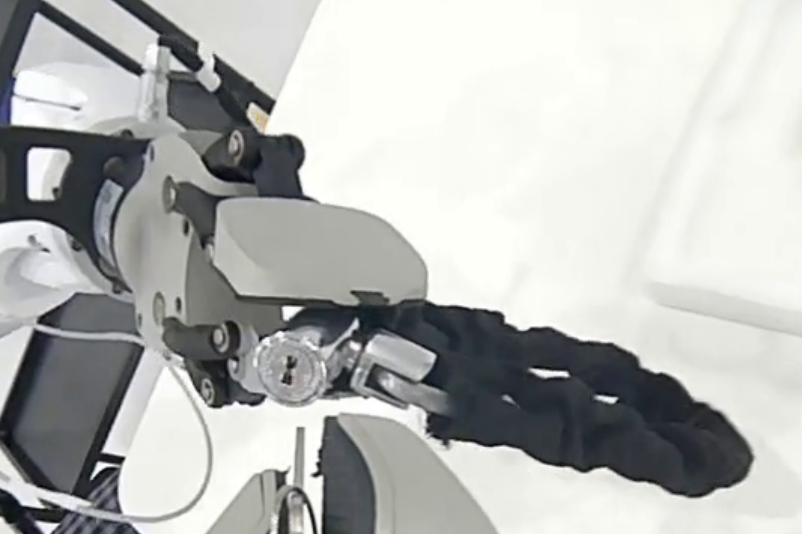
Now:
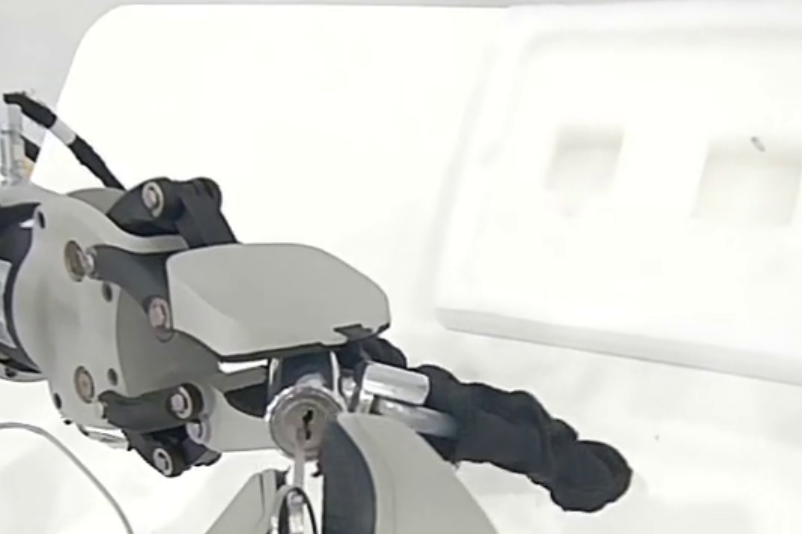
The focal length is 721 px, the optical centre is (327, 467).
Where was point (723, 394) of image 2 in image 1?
out of view
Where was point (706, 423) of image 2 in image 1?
out of view
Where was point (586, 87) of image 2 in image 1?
out of view
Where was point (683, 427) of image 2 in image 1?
out of view
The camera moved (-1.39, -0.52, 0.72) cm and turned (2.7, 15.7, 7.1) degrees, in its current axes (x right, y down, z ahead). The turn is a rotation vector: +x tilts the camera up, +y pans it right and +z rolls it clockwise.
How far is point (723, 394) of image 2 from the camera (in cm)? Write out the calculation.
In image 1: out of view, so can't triangulate
Estimated depth ≈ 41.2 cm
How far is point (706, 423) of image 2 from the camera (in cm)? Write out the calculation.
In image 1: out of view, so can't triangulate
Estimated depth ≈ 41.5 cm
